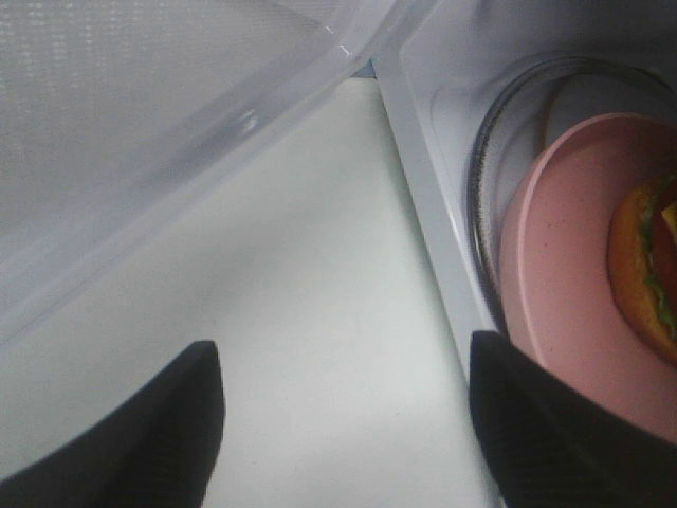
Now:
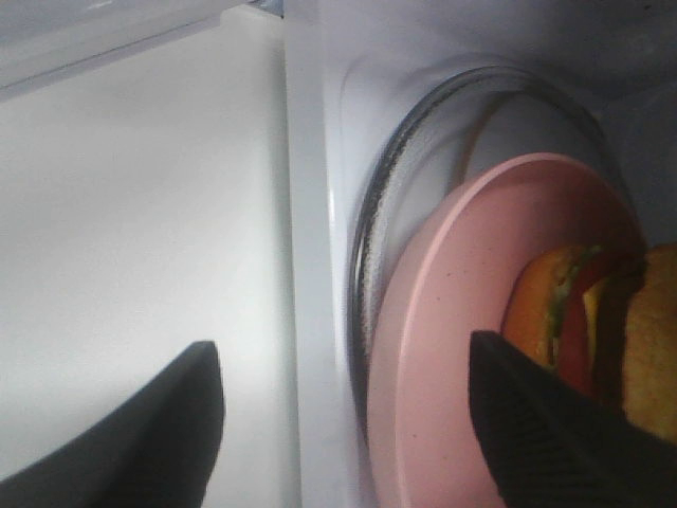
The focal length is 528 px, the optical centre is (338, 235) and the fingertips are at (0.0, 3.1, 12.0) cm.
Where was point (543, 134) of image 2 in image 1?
[602, 100]
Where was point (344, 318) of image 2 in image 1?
[474, 271]
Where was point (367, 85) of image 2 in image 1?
[449, 105]
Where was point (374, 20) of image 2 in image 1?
[443, 59]
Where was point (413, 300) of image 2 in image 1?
[519, 251]
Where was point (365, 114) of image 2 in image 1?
[453, 126]
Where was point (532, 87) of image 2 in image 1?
[585, 67]
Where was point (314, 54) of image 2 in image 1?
[406, 96]
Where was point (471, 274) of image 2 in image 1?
[569, 221]
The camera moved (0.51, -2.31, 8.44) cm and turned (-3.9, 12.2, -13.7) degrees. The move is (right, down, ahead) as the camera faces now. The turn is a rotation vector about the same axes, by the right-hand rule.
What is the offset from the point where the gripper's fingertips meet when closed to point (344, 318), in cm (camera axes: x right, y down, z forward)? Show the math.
In image 1: (474, 271)
Lens distortion: small
Corrected for the turn = (474, 271) rotated by (3.9, -12.2, 13.7) degrees = (352, 252)
Disparity in y = 252 - 318 = -66 px
Pixels from centre = 252 - 235 = 17 px
Depth = (focal length * move down - pixels from centre * move ahead) / disparity = (528 * (-2.31) - 17 * 8.44) / (-66) = (-1219.68 - 143.48) / (-66) = -1363.16 / (-66) = 20.7 cm
Right of the camera = (x - centre x) * depth / focal length = (344 - 338) * 20.7 / 528 = 0.2 cm
Down from the camera = (y - centre y) * depth / focal length = (318 - 235) * 20.7 / 528 = 3.3 cm
Offset = (right, down, depth) - fingertips = (0.2, 3.3, 20.7) - (0.0, 3.1, 12.0) = (0.2, 0.2, 8.7) cm
Between the fingers? no
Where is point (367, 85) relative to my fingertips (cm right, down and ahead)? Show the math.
In image 1: (449, 105)
Lens distortion: small
Corrected for the turn = (449, 105) rotated by (3.9, -12.2, 13.7) degrees = (368, 87)
Disparity in y = 87 - 85 = 2 px, too small to triangulate
Estimated depth ~ 22.8 cm
Right of the camera = (x - centre x) * depth / focal length = (367 - 338) * 22.8 / 528 = 1.3 cm
Down from the camera = (y - centre y) * depth / focal length = (85 - 235) * 22.8 / 528 = -6.5 cm
Offset = (right, down, depth) - fingertips = (1.3, -6.5, 22.8) - (0.0, 3.1, 12.0) = (1.3, -9.6, 10.8) cm
Between the fingers? no
